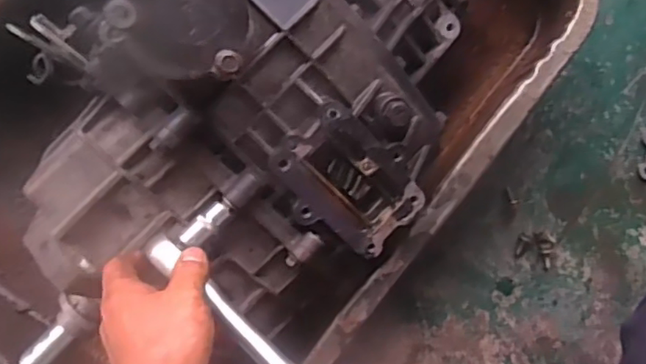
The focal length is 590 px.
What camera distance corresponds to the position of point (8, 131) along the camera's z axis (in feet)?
2.009

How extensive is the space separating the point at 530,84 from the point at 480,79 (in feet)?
0.359

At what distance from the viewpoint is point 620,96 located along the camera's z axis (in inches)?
24.53

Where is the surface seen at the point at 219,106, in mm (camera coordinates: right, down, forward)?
(-75, -56, 459)

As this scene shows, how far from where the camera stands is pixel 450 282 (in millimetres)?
627

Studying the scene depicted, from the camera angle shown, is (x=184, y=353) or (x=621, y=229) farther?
(x=621, y=229)

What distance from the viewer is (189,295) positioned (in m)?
0.371

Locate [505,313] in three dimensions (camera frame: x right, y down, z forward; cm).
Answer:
(20.2, 14.5, 62.6)

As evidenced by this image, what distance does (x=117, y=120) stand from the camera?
1.480 feet

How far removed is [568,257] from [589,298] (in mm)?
52

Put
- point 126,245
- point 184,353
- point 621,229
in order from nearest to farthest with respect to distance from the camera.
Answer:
point 184,353, point 126,245, point 621,229

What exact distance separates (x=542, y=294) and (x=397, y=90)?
0.985ft

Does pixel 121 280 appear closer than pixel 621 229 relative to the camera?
Yes

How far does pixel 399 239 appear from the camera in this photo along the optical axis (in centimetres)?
52.9

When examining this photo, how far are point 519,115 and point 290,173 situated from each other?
0.221m

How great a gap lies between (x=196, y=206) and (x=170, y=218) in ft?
0.069

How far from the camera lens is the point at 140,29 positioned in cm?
38.2

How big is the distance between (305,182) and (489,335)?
294mm

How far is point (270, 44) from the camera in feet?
1.496

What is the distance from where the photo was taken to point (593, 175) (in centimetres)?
62.1

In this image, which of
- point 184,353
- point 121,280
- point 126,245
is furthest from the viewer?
point 126,245

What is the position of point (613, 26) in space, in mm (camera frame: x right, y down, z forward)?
(330, -178, 628)
